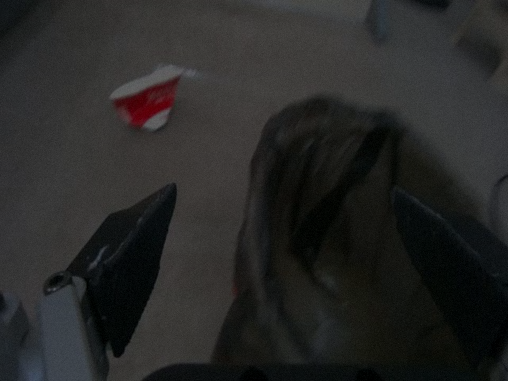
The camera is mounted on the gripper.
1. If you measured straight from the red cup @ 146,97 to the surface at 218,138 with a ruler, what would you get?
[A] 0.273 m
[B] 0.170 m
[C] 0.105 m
B
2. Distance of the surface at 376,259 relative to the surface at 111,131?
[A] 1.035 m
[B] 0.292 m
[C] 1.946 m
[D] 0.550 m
D
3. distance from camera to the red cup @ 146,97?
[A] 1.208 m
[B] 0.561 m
B
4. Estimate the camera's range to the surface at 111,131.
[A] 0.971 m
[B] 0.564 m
B
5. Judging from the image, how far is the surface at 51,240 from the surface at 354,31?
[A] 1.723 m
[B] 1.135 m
B
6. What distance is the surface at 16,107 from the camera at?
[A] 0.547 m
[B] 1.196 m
A
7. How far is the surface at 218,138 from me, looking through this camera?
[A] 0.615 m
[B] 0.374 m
A
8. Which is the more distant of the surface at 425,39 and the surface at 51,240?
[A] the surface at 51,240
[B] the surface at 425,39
B
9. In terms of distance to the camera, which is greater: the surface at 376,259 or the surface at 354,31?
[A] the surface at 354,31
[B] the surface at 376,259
A
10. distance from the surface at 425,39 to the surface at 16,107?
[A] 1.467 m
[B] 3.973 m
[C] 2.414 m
A
